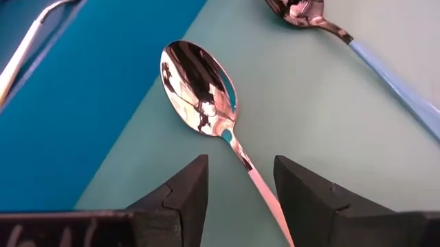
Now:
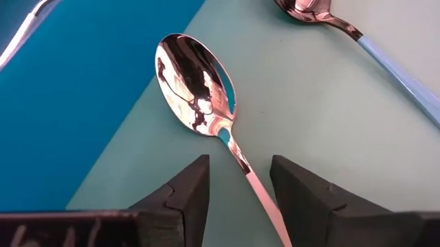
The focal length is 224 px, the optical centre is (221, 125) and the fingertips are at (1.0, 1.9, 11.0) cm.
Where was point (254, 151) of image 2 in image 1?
[255, 150]
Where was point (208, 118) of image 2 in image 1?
[212, 119]
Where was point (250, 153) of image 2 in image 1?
[252, 151]
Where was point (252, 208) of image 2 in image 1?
[254, 202]
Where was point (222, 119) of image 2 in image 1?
[225, 120]
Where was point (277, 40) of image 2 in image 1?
[273, 43]
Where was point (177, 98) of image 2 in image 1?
[183, 102]
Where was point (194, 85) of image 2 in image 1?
[198, 89]
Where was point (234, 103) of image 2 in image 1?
[235, 104]
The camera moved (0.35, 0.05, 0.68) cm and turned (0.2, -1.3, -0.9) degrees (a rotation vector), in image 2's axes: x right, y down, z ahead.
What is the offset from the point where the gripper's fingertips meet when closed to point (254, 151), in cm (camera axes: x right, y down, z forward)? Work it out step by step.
In image 1: (255, 150)
Lens distortion: small
With the camera's turn undone = (255, 150) rotated by (-0.2, 1.3, 0.9) degrees = (260, 151)
Parallax in x = 260 - 254 = 6 px, too small to triangulate
Estimated depth: about 11.0 cm
Right of the camera = (x - centre x) * depth / focal length = (254 - 221) * 11.0 / 224 = 1.6 cm
Down from the camera = (y - centre y) * depth / focal length = (151 - 125) * 11.0 / 224 = 1.3 cm
From the fingertips = (right, down, depth) - fingertips = (1.6, 1.3, 11.0) - (1.0, 1.9, 11.0) = (0.6, -0.6, 0.0) cm
Between the fingers? yes
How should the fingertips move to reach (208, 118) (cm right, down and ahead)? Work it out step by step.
In image 1: (212, 119)
Lens distortion: small
With the camera's turn undone = (212, 119) rotated by (-0.2, 1.3, 0.9) degrees = (217, 120)
Parallax in x = 217 - 208 = 9 px, too small to triangulate
Estimated depth: about 10.9 cm
Right of the camera = (x - centre x) * depth / focal length = (208 - 221) * 10.9 / 224 = -0.6 cm
Down from the camera = (y - centre y) * depth / focal length = (118 - 125) * 10.9 / 224 = -0.3 cm
From the fingertips = (right, down, depth) - fingertips = (-0.6, -0.3, 10.9) - (1.0, 1.9, 11.0) = (-1.6, -2.2, -0.1) cm
Between the fingers? no
